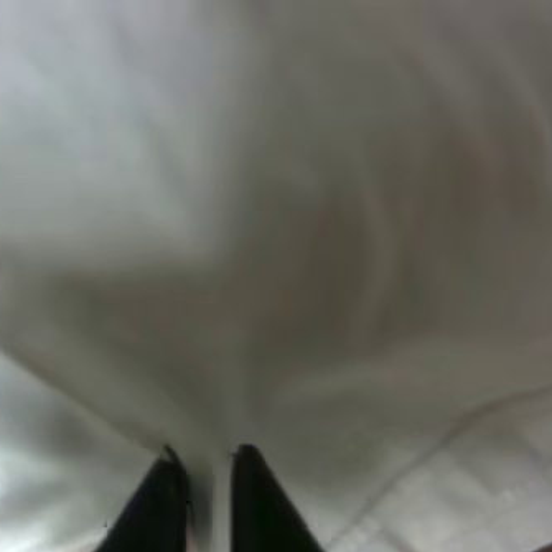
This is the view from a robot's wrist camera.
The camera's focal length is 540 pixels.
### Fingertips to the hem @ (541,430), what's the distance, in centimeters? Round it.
8 centimeters

